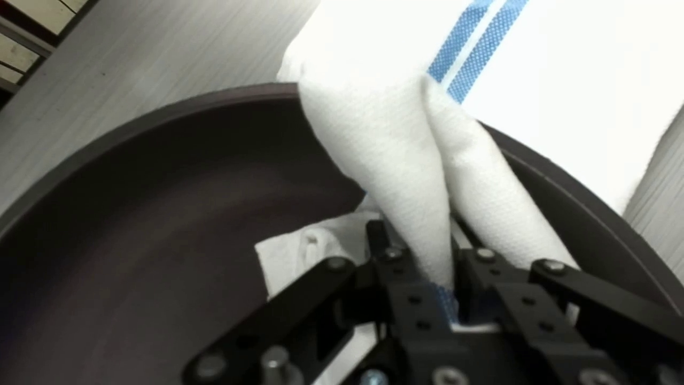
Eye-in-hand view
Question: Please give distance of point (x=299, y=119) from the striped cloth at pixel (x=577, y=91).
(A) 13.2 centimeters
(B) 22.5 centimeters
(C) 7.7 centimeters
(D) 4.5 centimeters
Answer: (A)

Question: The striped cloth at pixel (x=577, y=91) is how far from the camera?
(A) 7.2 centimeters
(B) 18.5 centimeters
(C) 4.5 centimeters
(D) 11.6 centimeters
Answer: (B)

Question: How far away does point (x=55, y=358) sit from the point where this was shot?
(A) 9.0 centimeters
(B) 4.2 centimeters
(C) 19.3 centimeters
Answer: (C)

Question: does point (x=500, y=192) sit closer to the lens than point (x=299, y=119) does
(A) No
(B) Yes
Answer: (B)

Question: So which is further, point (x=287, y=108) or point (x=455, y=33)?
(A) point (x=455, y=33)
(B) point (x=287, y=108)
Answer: (A)

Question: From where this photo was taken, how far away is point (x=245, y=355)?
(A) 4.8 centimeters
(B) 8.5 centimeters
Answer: (B)

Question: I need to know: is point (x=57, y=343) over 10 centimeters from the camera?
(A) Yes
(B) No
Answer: (A)

